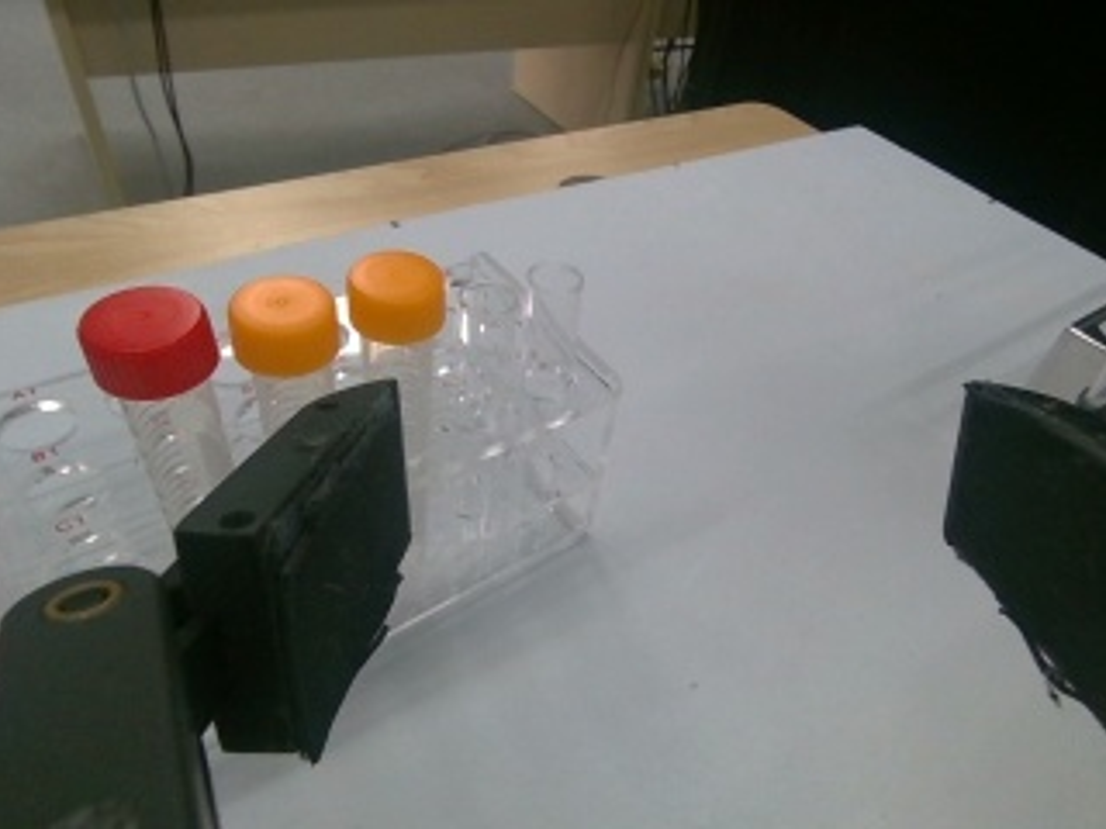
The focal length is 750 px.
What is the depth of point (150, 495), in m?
0.175
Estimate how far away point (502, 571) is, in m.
0.255
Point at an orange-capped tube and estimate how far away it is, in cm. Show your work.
Location: (281, 305)
Endpoints: (242, 364), (335, 326)
Size in the image = sqrt((335 - 242)**2 + (364 - 326)**2) = 100 px
Real size ~ 1.9 cm
Depth = focal length * real size / size in the image = 750 * 1.9 / 100 = 14.2 cm
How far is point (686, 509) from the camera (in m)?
0.287
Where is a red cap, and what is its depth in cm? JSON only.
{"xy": [146, 336], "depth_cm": 13.0}
